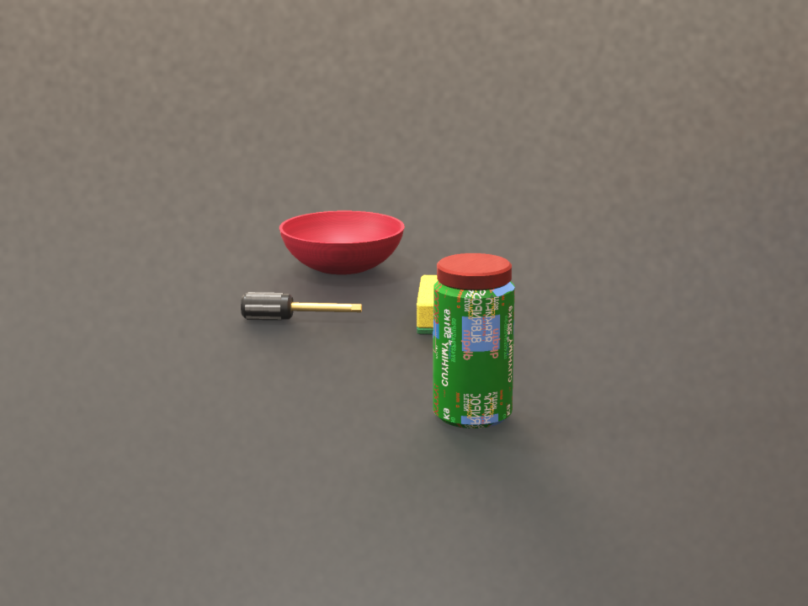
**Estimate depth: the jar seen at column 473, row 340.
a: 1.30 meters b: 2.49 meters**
a: 1.30 meters

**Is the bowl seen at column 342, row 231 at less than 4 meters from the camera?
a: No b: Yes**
b: Yes

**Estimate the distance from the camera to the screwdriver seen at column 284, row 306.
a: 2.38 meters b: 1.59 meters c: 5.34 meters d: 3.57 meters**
b: 1.59 meters

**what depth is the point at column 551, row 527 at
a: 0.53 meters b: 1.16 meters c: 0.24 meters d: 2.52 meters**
b: 1.16 meters

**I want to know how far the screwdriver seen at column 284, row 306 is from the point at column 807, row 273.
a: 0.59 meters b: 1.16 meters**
a: 0.59 meters

